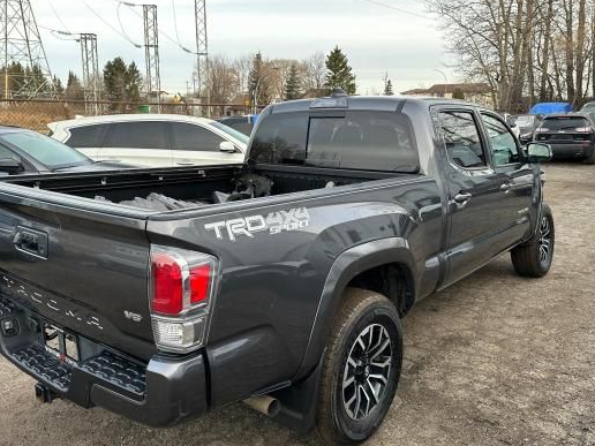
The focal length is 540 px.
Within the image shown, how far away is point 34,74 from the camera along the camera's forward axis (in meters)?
40.6

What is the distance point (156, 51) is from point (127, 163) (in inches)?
2051

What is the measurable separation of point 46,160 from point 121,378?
4805 mm

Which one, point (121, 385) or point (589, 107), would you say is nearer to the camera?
point (121, 385)

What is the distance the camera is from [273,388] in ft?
7.89

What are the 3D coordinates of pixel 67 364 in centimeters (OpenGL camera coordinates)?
(-109, -67, -250)

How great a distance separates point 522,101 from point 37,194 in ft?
131

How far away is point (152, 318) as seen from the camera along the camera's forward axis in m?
2.00

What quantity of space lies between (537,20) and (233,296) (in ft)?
126

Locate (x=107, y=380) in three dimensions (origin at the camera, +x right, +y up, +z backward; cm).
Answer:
(-77, -64, -216)

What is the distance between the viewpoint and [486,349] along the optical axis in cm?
413

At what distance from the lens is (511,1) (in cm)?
3453

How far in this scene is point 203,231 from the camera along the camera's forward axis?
6.61 ft

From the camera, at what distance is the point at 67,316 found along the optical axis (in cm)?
242

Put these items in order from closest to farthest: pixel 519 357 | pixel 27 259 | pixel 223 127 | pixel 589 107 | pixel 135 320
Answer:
pixel 135 320 → pixel 27 259 → pixel 519 357 → pixel 223 127 → pixel 589 107

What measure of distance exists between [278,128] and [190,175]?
80 cm

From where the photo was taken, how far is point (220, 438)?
9.79ft

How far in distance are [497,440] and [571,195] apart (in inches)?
412

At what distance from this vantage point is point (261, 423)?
313 cm

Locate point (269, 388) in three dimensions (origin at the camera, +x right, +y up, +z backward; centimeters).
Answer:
(-13, -73, -238)

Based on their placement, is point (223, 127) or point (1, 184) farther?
point (223, 127)

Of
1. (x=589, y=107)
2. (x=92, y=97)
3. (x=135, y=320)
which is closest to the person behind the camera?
(x=135, y=320)
